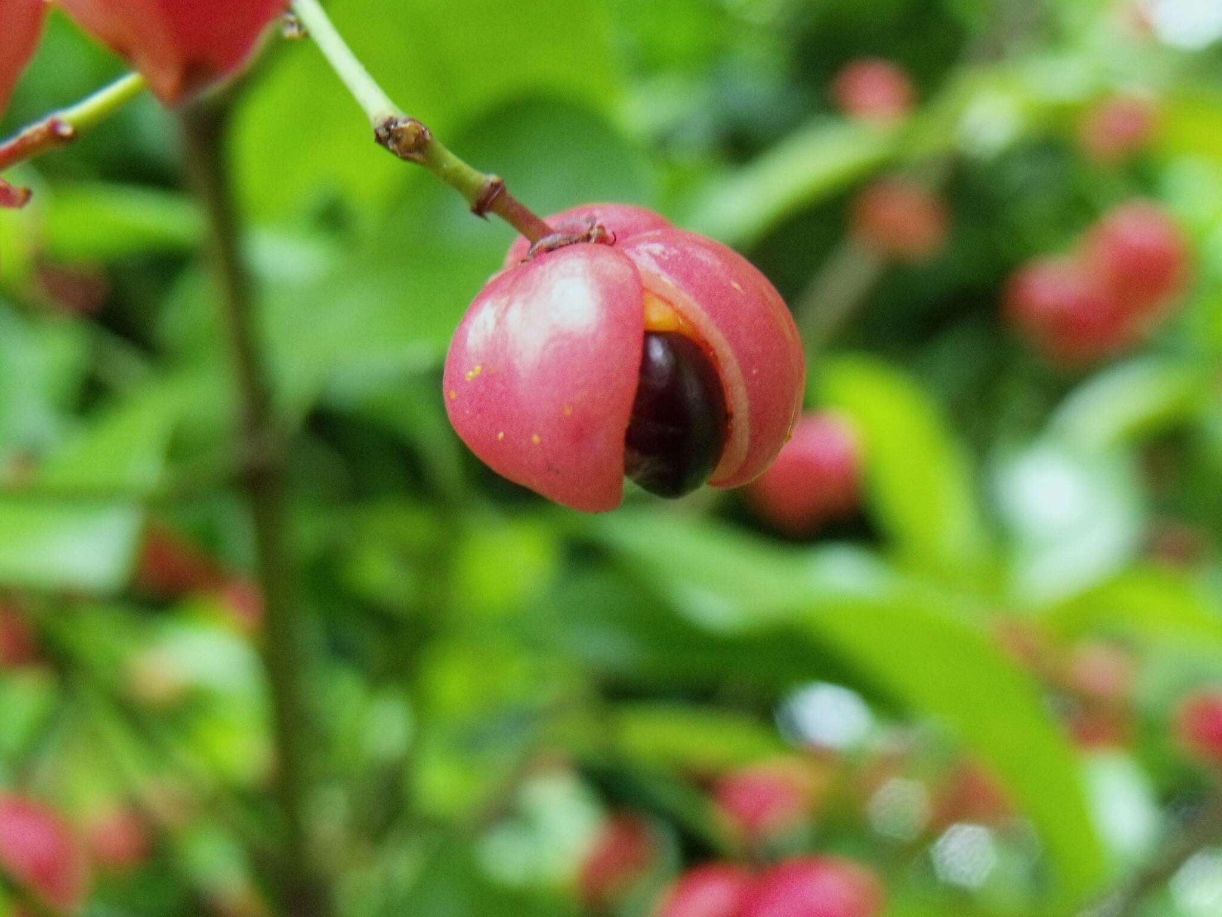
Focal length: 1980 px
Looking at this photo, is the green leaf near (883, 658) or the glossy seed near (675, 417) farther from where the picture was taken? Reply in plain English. The green leaf lies farther out.
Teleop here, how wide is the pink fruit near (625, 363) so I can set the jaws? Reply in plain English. The pink fruit near (625, 363): about 1.2 cm.
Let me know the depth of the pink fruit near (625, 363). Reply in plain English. Approximately 6.6 cm.
